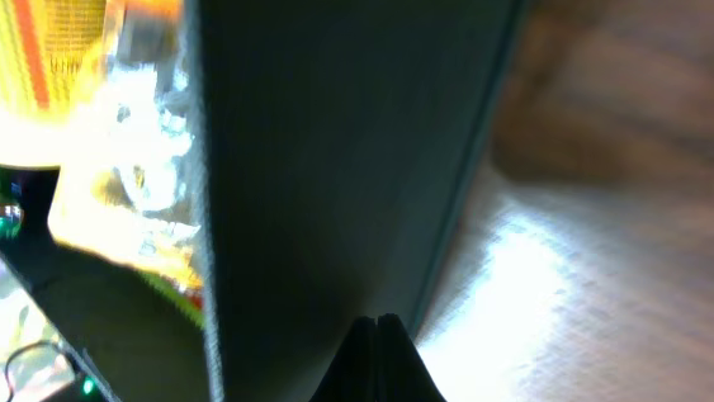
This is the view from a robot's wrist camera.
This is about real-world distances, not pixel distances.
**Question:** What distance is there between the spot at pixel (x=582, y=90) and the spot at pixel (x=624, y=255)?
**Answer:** My estimate is 4.0 cm.

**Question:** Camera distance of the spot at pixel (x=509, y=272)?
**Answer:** 11.6 cm.

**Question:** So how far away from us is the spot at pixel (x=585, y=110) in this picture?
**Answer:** It's about 8.9 cm away.

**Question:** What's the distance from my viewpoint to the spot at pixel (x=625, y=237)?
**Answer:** 9.3 cm, roughly.

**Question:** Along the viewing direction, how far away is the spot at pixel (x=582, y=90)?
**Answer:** The spot at pixel (x=582, y=90) sits about 8.7 cm away.

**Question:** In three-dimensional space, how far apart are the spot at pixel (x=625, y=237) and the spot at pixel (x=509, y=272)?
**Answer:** Roughly 3.2 cm.

